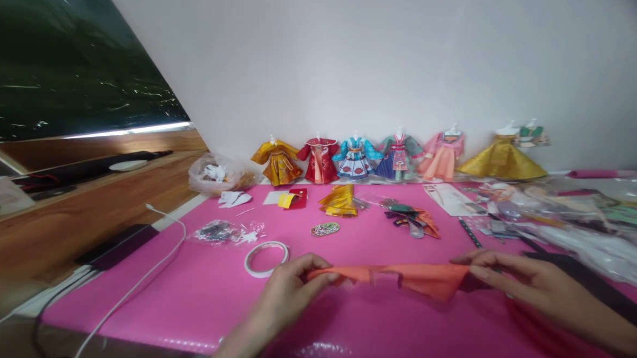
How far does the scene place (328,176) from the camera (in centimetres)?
66.2

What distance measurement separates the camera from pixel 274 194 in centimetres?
66.1

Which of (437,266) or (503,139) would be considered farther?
(503,139)

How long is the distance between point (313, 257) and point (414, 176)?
558 millimetres

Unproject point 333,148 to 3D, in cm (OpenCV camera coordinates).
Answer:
(5.9, -15.3, 63.8)

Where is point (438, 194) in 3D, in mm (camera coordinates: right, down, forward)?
(403, 69, 552)

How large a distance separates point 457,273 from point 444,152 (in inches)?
20.44

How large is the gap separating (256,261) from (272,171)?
40.9 centimetres

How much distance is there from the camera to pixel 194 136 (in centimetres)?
74.0

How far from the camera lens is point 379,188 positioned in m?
0.628

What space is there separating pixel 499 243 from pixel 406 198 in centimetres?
24.0

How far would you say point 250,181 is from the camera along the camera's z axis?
72.2 cm

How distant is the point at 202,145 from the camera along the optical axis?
752mm

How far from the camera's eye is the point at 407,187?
0.618 meters

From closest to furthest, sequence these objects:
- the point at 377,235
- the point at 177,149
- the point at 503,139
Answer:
the point at 377,235, the point at 503,139, the point at 177,149

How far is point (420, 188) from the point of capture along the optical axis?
60.0 cm

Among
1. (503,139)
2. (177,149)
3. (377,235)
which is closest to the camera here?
(377,235)

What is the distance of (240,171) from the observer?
0.674 m

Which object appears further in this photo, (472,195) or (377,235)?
(472,195)

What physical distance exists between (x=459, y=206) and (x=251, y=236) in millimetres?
595

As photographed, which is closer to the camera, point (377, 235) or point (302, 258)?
point (302, 258)

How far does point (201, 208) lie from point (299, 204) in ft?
1.158

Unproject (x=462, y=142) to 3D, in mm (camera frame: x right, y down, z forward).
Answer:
(466, -156, 530)
